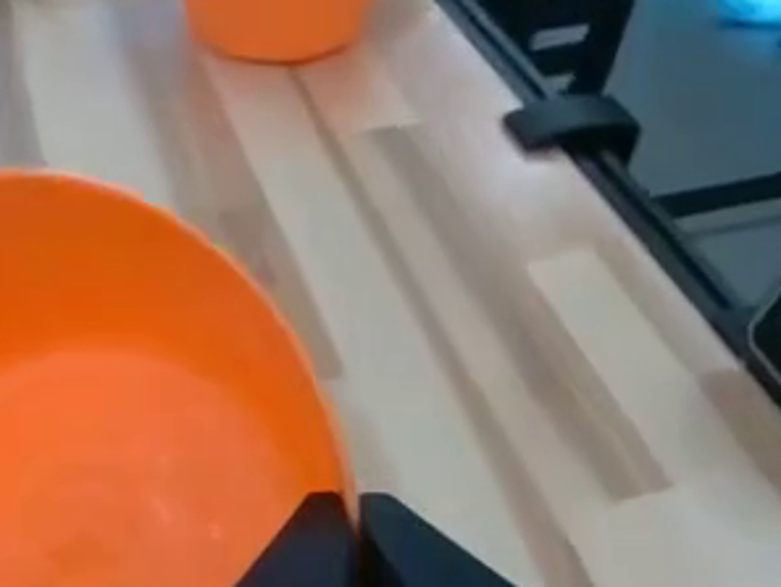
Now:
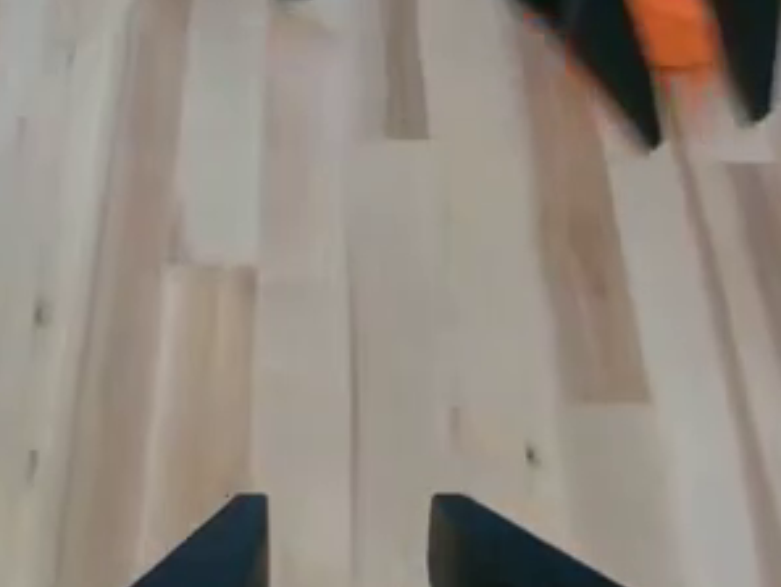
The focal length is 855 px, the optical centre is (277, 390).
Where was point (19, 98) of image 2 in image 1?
out of view
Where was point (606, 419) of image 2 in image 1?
hidden
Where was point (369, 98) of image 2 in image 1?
out of view
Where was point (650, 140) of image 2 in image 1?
moved
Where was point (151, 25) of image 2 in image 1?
out of view
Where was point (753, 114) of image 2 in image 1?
moved
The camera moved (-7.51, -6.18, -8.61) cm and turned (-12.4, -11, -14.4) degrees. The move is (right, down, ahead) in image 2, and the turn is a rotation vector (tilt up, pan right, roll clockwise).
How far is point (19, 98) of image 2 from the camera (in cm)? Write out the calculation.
Same point in image 1: out of view, so can't triangulate
Depth ≈ 47.1 cm
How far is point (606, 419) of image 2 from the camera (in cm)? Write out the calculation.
Same point in image 1: hidden, so can't triangulate
Depth ≈ 37.5 cm
